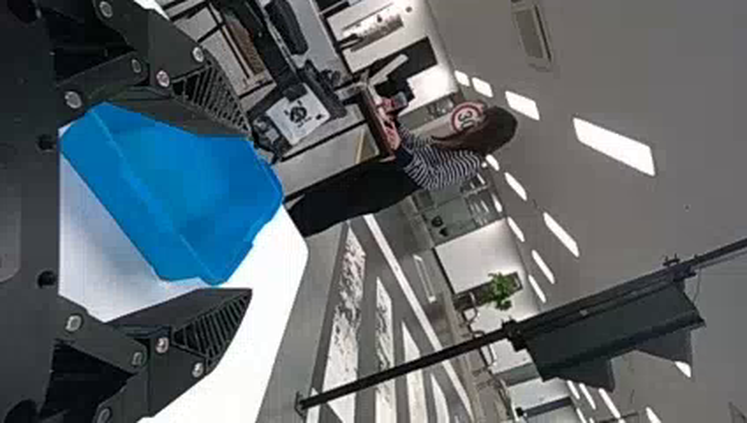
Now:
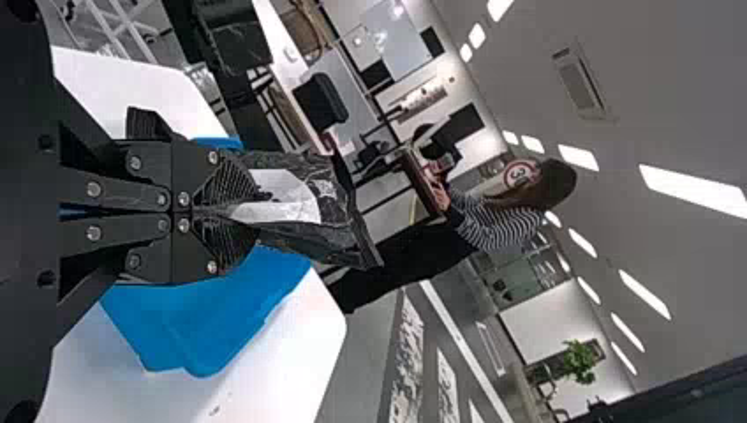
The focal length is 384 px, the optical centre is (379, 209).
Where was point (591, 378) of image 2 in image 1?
[508, 305]
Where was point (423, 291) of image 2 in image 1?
[367, 225]
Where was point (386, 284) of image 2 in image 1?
[333, 218]
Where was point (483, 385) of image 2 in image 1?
[415, 308]
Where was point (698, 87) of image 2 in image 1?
[633, 50]
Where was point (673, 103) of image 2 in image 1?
[611, 62]
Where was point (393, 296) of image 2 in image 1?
[338, 229]
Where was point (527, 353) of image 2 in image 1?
[456, 283]
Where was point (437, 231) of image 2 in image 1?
[384, 169]
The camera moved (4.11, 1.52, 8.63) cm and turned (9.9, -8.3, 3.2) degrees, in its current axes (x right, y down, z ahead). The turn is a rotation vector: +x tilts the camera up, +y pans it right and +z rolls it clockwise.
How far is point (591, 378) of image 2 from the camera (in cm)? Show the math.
Same point in image 1: (508, 305)
Lens distortion: small
Corrected for the turn = (508, 305) rotated by (-9.9, 8.3, -3.2) degrees = (592, 379)
Disparity in x = 592 - 591 = 1 px, too small to triangulate
Depth by eye ≈ 769.2 cm
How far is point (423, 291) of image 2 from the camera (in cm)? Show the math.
Same point in image 1: (367, 225)
Lens distortion: small
Corrected for the turn = (367, 225) rotated by (-9.9, 8.3, -3.2) degrees = (426, 292)
Disparity in x = 426 - 423 = 3 px, too small to triangulate
Depth by eye ≈ 492.2 cm
